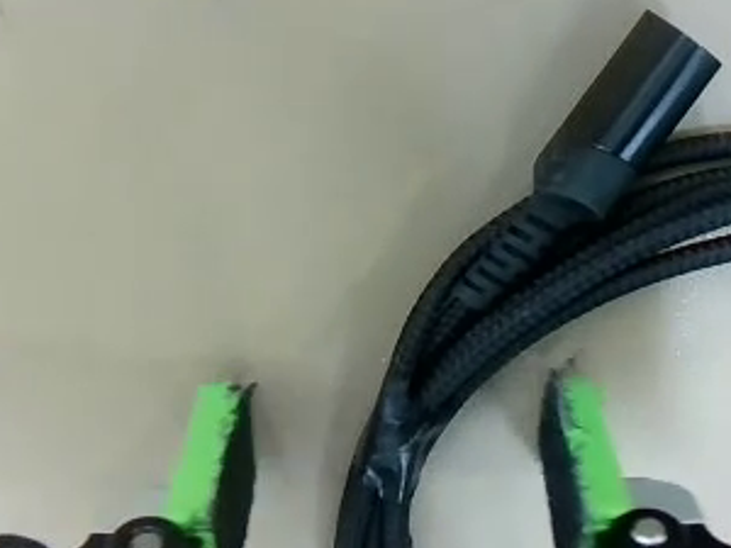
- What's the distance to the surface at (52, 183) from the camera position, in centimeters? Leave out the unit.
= 15.1
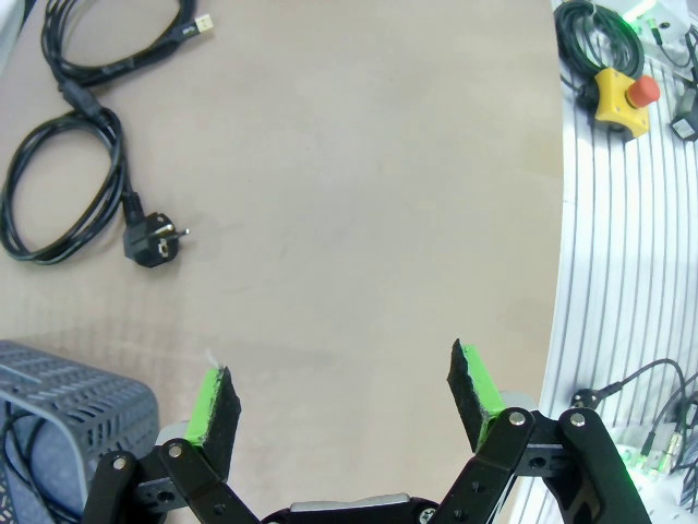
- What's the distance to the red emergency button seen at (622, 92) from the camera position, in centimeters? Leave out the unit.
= 39.8
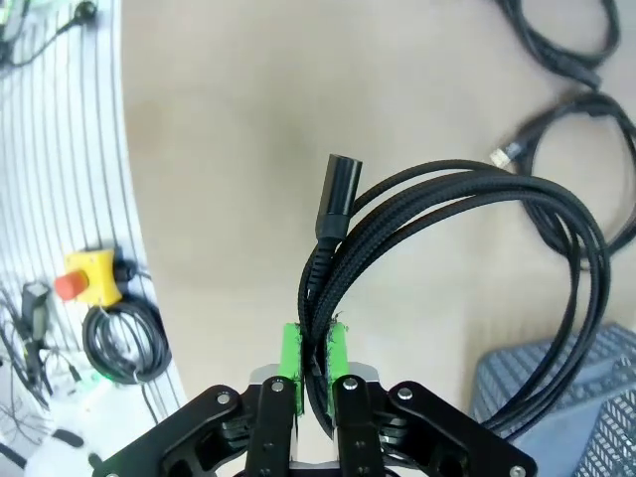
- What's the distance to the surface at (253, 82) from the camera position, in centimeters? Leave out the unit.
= 27.7
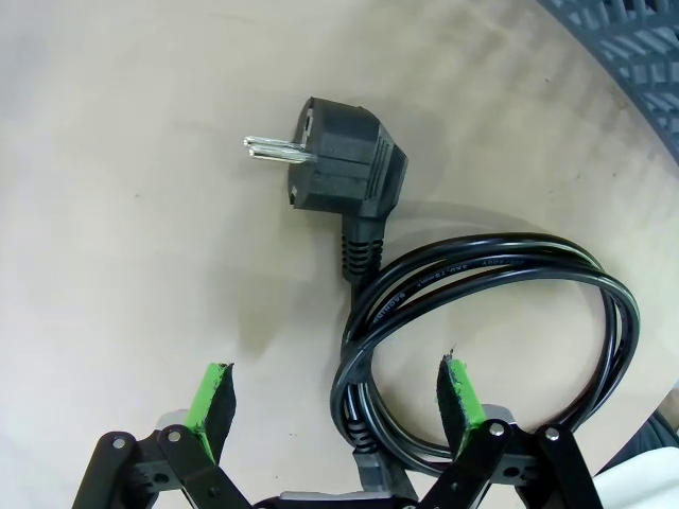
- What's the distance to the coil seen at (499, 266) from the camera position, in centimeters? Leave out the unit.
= 14.2
